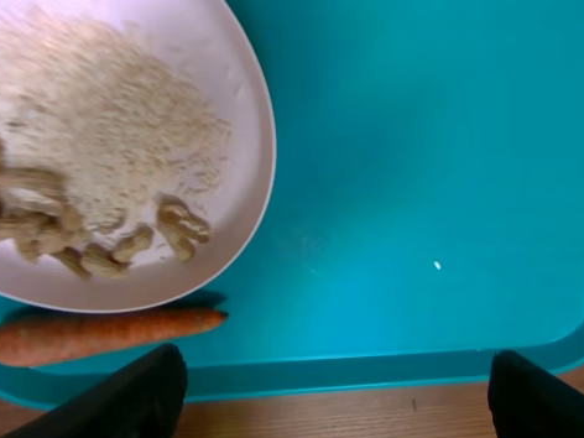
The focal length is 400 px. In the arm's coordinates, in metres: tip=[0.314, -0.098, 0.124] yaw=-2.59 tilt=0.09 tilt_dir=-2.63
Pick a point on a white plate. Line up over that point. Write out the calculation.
White plate: at (193, 26)
Going straight down, the gripper lands at: (314, 178)
Offset right in the image ≈ -0.050 m
Offset up in the image ≈ 0.072 m
Image right, in the arm's axes = (cos(yaw), sin(yaw)) = (cos(-2.59), sin(-2.59)) = (-0.852, -0.524)
Image up, in the arm's axes = (-sin(yaw), cos(yaw)) = (0.524, -0.852)
Move = offset right * image right + offset up * image up = -0.050 * (-0.852, -0.524) + 0.072 * (0.524, -0.852) = (0.080, -0.035) m
Goal = tip + move = (0.314, -0.098) + (0.080, -0.035) = (0.394, -0.133) m
Distance to move = sqrt(0.080^2 + (-0.035)^2) = 0.087 m
Lined up already (within 0.02 m)? 0.087 >= 0.02, so no
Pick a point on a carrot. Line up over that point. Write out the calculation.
Carrot: at (36, 340)
Going straight down, the gripper lands at: (314, 178)
Offset right in the image ≈ -0.152 m
Offset up in the image ≈ -0.081 m
Image right, in the arm's axes = (cos(yaw), sin(yaw)) = (cos(-2.59), sin(-2.59)) = (-0.852, -0.524)
Image up, in the arm's axes = (-sin(yaw), cos(yaw)) = (0.524, -0.852)
Move = offset right * image right + offset up * image up = -0.152 * (-0.852, -0.524) + (-0.081) * (0.524, -0.852) = (0.087, 0.149) m
Goal = tip + move = (0.314, -0.098) + (0.087, 0.149) = (0.401, 0.051) m
Distance to move = sqrt(0.087^2 + 0.149^2) = 0.173 m
Lined up already (within 0.02 m)? 0.173 >= 0.02, so no
